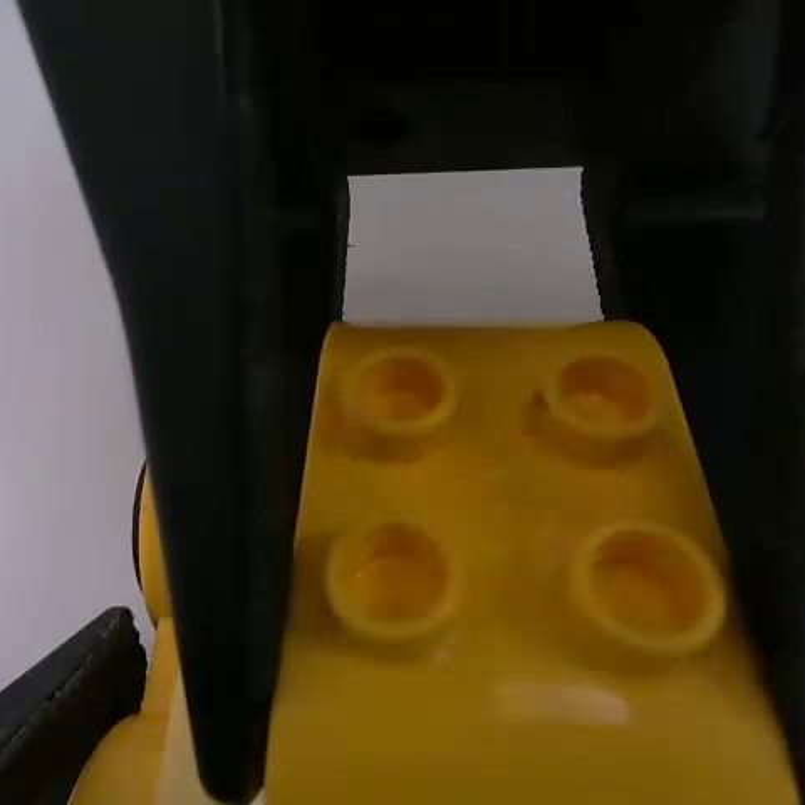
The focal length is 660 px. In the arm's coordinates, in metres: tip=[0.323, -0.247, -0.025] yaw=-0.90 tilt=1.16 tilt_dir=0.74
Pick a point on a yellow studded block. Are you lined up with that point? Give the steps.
Yellow studded block: at (503, 671)
Where the gripper would land if lowered vertically: (338, 646)
Gap right in the image ~ 0.019 m
Gap up in the image ~ -0.019 m
Image right, in the arm's axes = (cos(yaw), sin(yaw)) = (cos(-0.90), sin(-0.90)) = (0.622, -0.783)
Image up, in the arm's axes = (-sin(yaw), cos(yaw)) = (0.783, 0.622)
Move = gap right * image right + gap up * image up = 0.019 * (0.622, -0.783) + (-0.019) * (0.783, 0.622) = (-0.003, -0.027) m
Target = tip + move = (0.323, -0.247) + (-0.003, -0.027) = (0.320, -0.274) m
Distance to move = sqrt((-0.003)**2 + (-0.027)**2) = 0.027 m
Lined up (within 0.02 m)? 0.027 >= 0.02, so no
